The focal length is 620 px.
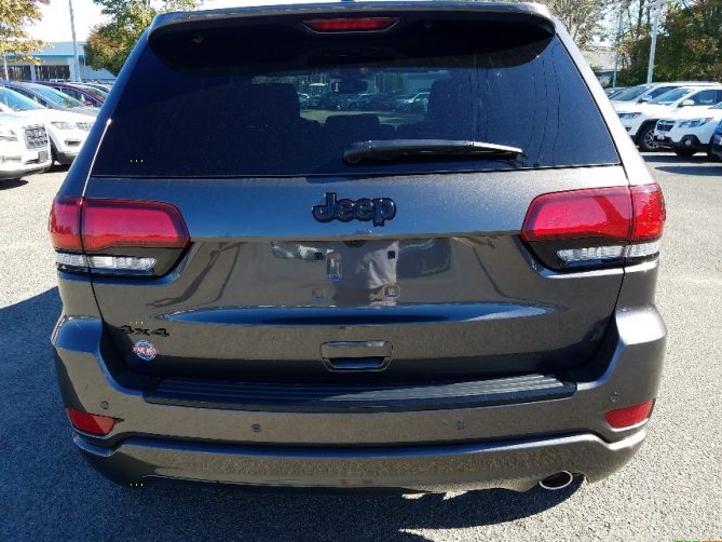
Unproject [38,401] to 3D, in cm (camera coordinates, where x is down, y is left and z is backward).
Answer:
(74, 185, -353)

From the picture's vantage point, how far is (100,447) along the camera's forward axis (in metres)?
2.04

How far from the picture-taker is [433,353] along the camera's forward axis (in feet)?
6.34

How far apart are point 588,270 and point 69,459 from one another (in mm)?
2528

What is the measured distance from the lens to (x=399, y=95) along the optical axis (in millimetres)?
2133

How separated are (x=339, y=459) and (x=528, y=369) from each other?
654mm

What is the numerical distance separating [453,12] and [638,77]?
40749 mm

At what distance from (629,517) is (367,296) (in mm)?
1635

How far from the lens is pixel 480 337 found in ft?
6.33

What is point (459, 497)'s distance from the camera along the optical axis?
274 cm

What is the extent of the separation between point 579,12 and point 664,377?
1637 inches

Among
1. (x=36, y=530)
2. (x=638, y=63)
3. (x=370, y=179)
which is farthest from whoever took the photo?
(x=638, y=63)

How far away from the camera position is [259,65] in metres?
2.05

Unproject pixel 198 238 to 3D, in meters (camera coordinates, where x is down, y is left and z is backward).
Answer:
(-0.10, 0.49, -1.86)

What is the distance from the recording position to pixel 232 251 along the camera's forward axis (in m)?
1.87

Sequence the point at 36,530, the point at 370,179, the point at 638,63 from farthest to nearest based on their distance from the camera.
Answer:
the point at 638,63 > the point at 36,530 > the point at 370,179

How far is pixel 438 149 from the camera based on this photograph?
1885mm

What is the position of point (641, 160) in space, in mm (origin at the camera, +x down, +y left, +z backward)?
(-372, -942, -2118)

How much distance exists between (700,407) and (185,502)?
282 centimetres

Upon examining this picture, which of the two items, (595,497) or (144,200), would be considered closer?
(144,200)

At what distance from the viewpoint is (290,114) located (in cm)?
199

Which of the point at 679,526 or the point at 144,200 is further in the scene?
the point at 679,526

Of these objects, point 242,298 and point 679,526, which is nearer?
point 242,298
